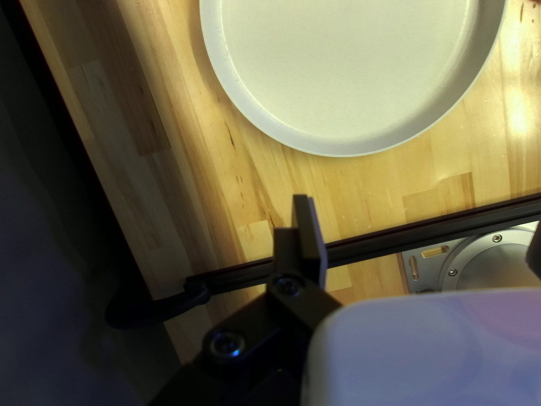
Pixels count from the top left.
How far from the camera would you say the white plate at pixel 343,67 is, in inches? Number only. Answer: 14.4
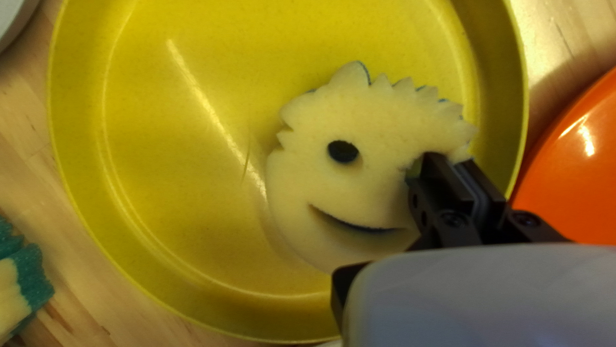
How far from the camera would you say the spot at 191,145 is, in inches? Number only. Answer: 8.1
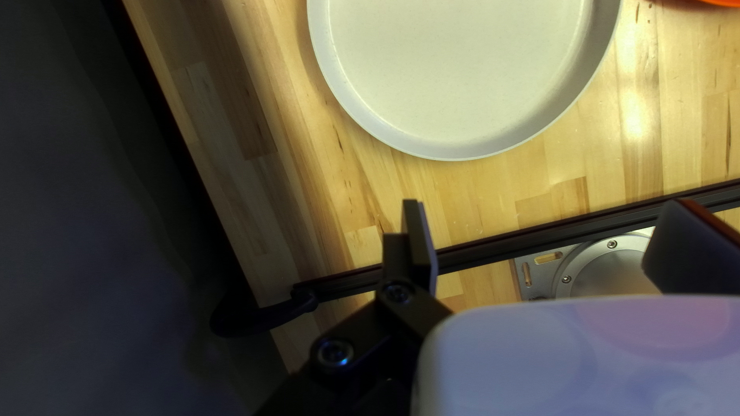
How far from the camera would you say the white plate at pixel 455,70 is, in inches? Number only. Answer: 14.2
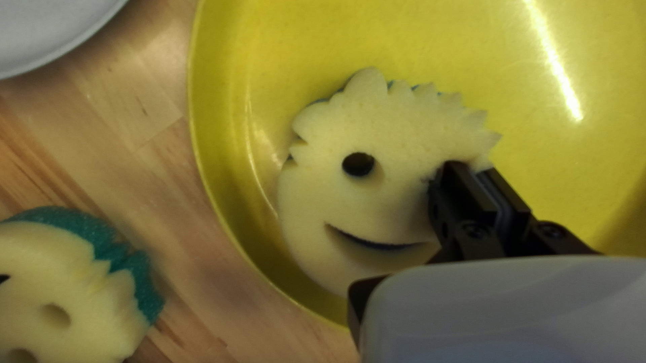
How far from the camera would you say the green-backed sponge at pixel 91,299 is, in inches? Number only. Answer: 6.7
